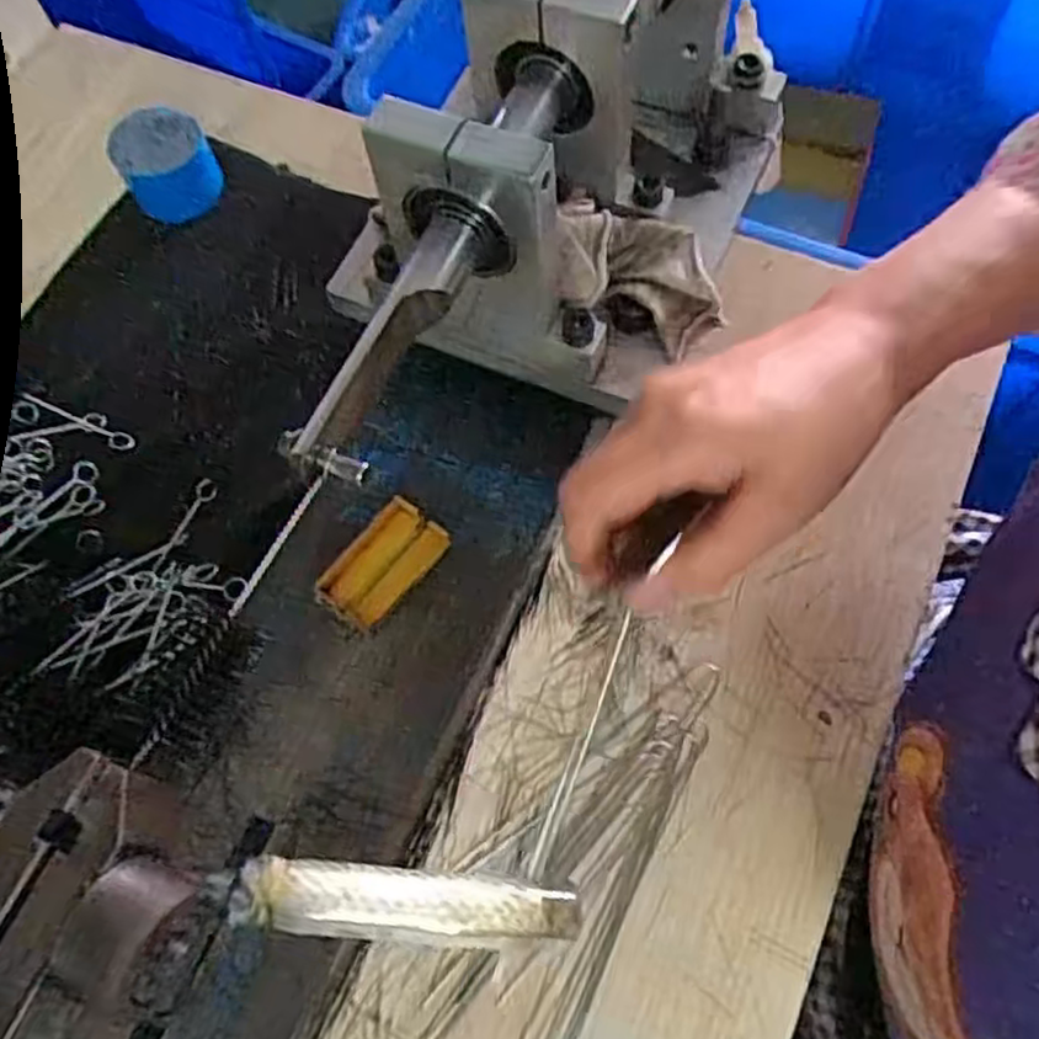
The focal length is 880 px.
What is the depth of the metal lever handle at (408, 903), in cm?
23.7
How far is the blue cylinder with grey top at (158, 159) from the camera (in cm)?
47.3
